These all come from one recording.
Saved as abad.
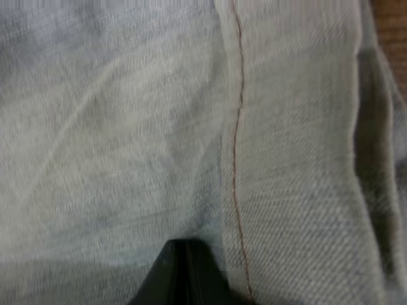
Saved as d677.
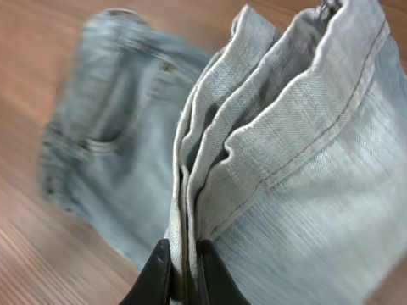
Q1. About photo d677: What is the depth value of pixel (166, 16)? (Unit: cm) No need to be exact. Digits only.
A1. 31

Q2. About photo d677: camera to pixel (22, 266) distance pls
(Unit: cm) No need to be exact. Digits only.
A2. 31

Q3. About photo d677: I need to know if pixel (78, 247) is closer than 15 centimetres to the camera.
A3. Nope.

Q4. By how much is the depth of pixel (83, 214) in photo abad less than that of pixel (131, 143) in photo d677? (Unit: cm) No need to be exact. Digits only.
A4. 17

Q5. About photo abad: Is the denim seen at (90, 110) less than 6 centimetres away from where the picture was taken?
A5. Nope.

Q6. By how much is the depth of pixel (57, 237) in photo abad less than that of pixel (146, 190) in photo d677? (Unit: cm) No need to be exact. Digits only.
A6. 17

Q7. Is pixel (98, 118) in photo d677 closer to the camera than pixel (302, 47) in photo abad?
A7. Nope.

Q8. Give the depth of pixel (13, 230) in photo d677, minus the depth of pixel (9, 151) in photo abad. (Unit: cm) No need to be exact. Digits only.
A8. 22

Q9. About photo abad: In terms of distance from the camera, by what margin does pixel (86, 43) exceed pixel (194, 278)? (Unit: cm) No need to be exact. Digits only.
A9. 2

